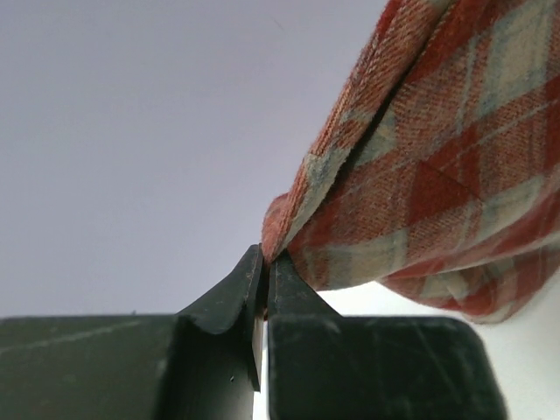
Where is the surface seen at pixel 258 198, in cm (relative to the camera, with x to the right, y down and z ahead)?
(-4.2, -2.9, 59.6)

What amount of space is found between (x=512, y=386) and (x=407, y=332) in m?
0.492

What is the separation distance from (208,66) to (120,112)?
0.134 metres

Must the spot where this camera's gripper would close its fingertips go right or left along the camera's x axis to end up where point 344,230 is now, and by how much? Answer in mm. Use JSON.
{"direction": "right", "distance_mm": 32}

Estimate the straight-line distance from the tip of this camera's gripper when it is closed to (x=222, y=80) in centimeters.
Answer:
40.4

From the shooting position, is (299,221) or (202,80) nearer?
(299,221)

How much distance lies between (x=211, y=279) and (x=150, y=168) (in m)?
0.229

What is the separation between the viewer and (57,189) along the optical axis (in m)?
0.452

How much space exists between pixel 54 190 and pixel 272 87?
0.339m

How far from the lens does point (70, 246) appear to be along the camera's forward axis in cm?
47.9

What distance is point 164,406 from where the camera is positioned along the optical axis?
0.032m

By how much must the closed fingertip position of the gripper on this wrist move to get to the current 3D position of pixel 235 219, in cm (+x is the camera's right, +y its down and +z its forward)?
(-7.4, -0.9, 44.0)

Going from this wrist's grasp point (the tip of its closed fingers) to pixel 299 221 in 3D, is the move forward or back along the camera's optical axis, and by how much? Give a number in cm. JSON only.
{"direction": "back", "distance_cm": 2.1}

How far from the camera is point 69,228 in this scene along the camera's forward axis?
1.548 ft

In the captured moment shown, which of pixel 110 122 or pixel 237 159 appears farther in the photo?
pixel 237 159

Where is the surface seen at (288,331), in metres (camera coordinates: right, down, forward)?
(0.001, 0.011, 0.033)

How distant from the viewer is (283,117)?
1.827 feet

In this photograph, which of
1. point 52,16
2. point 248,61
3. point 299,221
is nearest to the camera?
point 299,221

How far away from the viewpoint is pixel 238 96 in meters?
0.506

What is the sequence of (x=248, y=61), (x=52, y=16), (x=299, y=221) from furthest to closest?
(x=248, y=61) → (x=52, y=16) → (x=299, y=221)

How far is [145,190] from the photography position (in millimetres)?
496

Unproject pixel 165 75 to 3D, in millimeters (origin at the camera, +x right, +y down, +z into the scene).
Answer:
(-157, -187, 457)

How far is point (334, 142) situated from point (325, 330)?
0.091 m

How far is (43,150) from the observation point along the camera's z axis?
0.434 metres

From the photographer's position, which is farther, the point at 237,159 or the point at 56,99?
the point at 237,159

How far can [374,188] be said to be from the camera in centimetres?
14.3

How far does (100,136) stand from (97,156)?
26 millimetres
